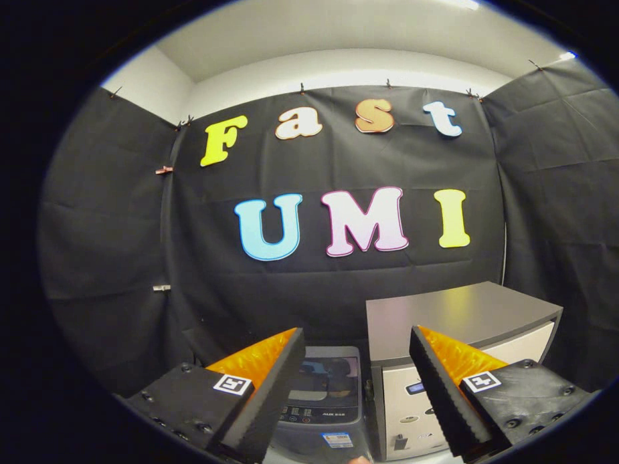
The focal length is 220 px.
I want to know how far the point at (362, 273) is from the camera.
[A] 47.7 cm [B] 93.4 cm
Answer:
[A] 47.7 cm
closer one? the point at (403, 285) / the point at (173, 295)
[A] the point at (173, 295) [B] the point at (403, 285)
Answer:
[B] the point at (403, 285)
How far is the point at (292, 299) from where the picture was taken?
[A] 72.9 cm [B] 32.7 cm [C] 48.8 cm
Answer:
[C] 48.8 cm
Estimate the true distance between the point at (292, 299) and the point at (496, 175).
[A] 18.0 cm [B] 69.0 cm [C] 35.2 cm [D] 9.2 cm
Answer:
[B] 69.0 cm
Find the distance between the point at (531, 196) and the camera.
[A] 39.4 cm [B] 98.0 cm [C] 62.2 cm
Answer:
[A] 39.4 cm
